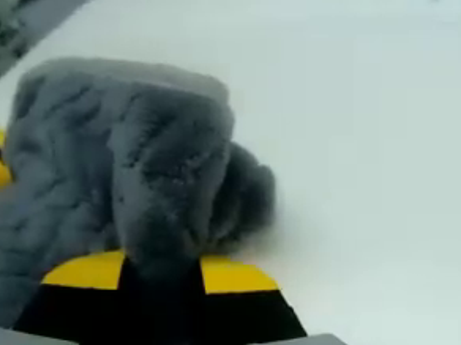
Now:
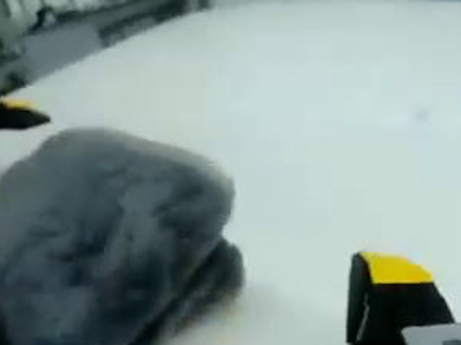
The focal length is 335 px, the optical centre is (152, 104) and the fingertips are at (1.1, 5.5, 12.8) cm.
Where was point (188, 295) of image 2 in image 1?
[212, 237]
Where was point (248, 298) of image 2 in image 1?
[286, 230]
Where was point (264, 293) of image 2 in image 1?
[302, 222]
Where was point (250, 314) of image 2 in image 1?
[287, 250]
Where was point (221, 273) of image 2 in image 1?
[244, 204]
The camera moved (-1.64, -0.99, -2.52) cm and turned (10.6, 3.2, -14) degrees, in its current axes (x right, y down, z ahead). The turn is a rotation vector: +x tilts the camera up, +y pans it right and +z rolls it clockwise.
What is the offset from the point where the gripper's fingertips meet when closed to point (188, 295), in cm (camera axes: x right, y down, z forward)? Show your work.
Match in image 1: (212, 237)
Lens distortion: too large to triangulate
Estimated depth ≈ 14.9 cm
Right of the camera ≈ 1.8 cm
Down from the camera ≈ 9.7 cm
From the fingertips = (right, down, depth) - fingertips = (1.8, 9.7, 14.9) - (1.1, 5.5, 12.8) = (0.7, 4.2, 2.1) cm
Would the fingertips close on that exact spot? no
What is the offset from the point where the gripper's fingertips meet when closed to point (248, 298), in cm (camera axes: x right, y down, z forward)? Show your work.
Match in image 1: (286, 230)
Lens distortion: too large to triangulate
Estimated depth ≈ 14.4 cm
Right of the camera ≈ 4.8 cm
Down from the camera ≈ 9.8 cm
From the fingertips = (right, down, depth) - fingertips = (4.8, 9.8, 14.4) - (1.1, 5.5, 12.8) = (3.7, 4.3, 1.6) cm
Would the fingertips close on that exact spot? no
